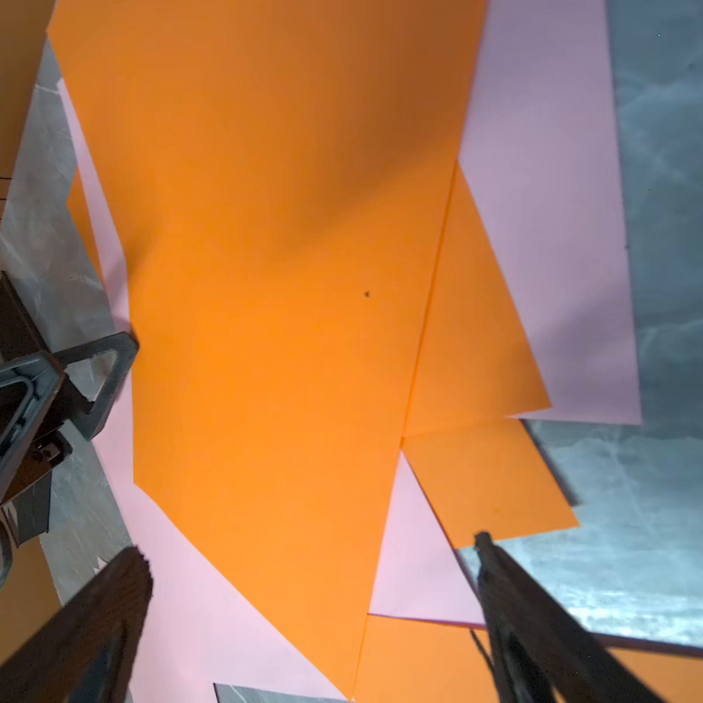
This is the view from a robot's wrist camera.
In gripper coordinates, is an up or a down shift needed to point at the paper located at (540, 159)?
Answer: up
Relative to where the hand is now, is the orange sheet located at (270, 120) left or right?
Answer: left
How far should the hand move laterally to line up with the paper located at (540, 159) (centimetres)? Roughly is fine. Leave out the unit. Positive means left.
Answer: -6
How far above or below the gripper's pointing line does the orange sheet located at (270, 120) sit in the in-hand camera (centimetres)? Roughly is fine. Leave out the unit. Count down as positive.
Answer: -9
